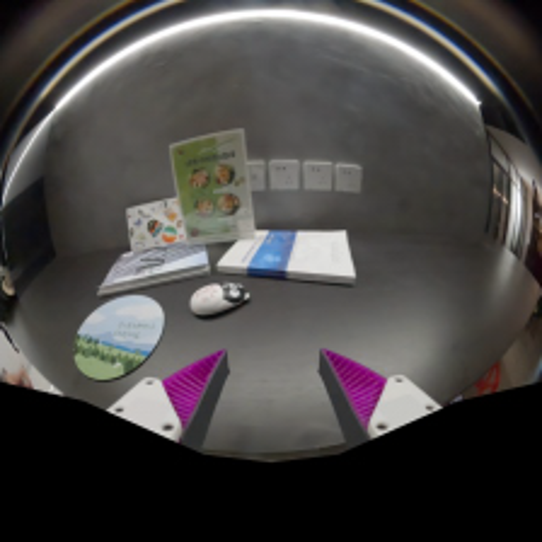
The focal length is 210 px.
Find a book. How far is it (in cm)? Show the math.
Position in the image: (318, 257)
Opposite edges: (229, 247), (350, 257)
Apparent size = √((350 − 229)² + (257 − 247)²) = 121 px
Physical size ≈ 30.0 cm
Distance = focal length × physical size ÷ apparent size = 210 × 30.0 ÷ 121 = 52.1 cm
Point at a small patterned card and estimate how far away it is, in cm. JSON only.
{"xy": [153, 223], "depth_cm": 60.2}
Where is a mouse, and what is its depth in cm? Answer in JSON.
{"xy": [209, 301], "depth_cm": 34.1}
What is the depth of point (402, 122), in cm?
47.9
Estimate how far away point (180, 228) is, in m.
0.627
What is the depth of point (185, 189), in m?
0.530
